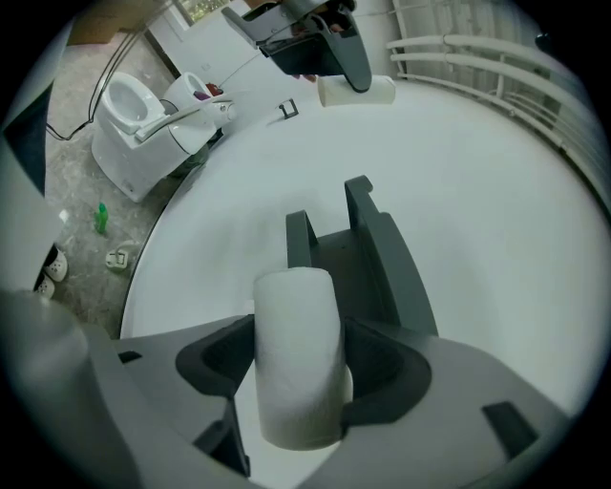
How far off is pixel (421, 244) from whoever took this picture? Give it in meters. approx. 0.17 m
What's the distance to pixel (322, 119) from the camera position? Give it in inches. approx. 21 in
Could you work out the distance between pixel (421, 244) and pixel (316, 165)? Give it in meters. approx. 0.30 m
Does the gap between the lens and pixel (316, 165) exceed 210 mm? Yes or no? yes
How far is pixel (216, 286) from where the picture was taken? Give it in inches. approx. 10 in
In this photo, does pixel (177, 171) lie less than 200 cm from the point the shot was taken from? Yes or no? yes
